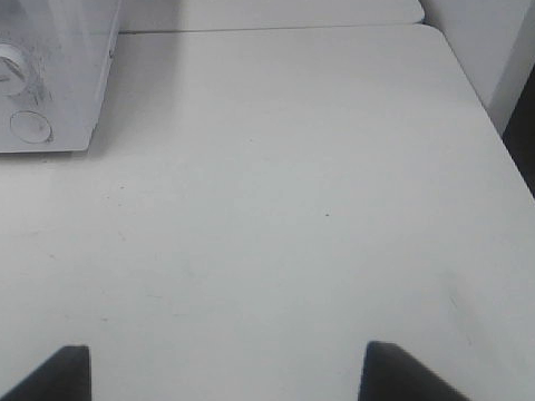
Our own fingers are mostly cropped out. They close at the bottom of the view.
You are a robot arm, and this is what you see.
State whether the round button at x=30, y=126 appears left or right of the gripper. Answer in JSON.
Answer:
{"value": "left"}
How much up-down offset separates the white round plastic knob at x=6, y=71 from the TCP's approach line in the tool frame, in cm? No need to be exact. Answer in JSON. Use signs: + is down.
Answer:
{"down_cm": -4}
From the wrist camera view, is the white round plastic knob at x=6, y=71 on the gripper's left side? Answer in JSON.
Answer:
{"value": true}
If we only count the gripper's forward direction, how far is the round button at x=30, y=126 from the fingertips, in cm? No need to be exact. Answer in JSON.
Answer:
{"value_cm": 41}
